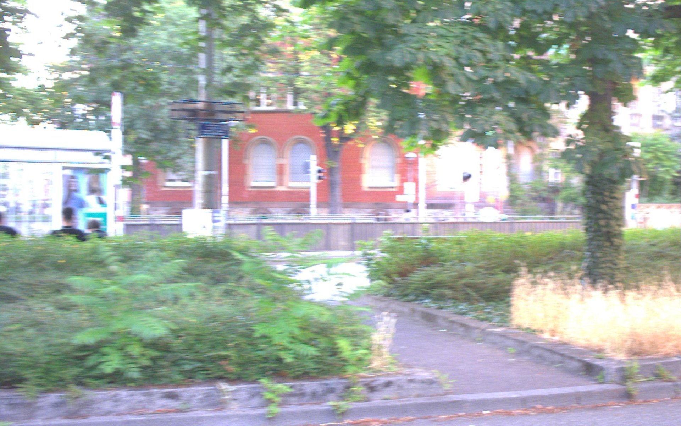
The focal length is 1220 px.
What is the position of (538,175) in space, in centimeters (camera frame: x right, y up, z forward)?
(1088, 177, 6612)

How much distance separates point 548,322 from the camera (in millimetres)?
11854

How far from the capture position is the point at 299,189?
63630 mm

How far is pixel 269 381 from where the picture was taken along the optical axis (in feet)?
28.3

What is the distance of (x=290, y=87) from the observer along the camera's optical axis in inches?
2305

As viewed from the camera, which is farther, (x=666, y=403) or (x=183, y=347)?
(x=666, y=403)

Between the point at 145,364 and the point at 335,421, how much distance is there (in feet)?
4.53

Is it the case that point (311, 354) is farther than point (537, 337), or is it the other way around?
point (537, 337)

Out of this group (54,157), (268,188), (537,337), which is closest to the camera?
(537,337)

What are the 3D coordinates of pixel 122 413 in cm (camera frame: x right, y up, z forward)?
(-145, -137, 819)

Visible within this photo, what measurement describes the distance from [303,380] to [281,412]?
1.60 feet

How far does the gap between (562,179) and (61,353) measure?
60586mm

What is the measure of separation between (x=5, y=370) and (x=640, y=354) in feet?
17.5

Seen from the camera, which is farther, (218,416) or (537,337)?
(537,337)

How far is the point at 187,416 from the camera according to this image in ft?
27.3

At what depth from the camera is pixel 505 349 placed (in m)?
11.7

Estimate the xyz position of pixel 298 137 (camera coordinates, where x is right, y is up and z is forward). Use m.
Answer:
(-2.11, 3.70, 63.64)

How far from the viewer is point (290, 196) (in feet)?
209

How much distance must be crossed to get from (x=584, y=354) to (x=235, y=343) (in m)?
3.41

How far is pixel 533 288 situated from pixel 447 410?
3.83 metres

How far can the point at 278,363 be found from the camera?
8.77 m

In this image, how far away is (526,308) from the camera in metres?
12.3

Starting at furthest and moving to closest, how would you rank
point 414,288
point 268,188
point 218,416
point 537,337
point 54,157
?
point 268,188, point 54,157, point 414,288, point 537,337, point 218,416
